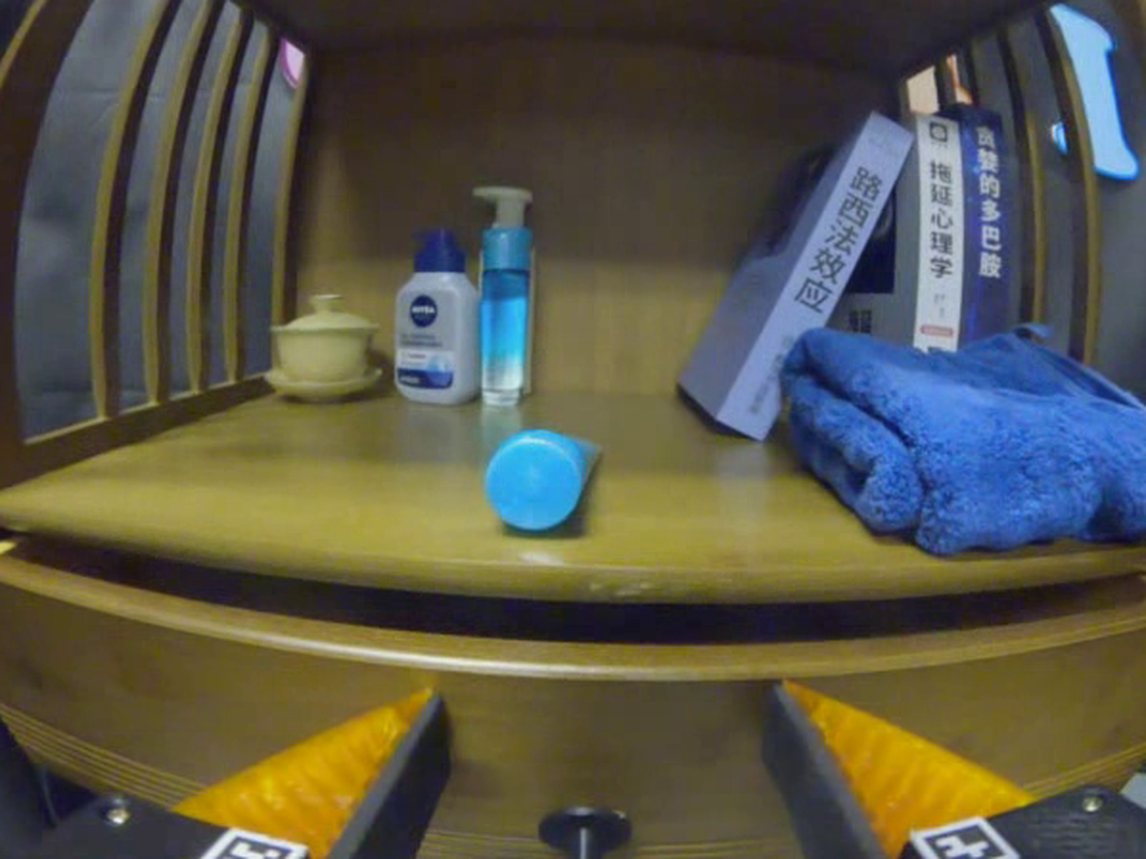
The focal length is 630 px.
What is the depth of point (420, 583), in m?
0.182
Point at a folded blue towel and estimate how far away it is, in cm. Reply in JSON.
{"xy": [997, 441], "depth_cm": 18.6}
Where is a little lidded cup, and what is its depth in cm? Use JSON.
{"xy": [324, 348], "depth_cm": 41.0}
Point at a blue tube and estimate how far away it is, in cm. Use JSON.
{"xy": [539, 478], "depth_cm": 19.8}
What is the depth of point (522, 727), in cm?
14.5
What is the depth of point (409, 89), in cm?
43.8
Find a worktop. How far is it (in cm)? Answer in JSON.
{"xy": [365, 489], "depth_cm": 24.2}
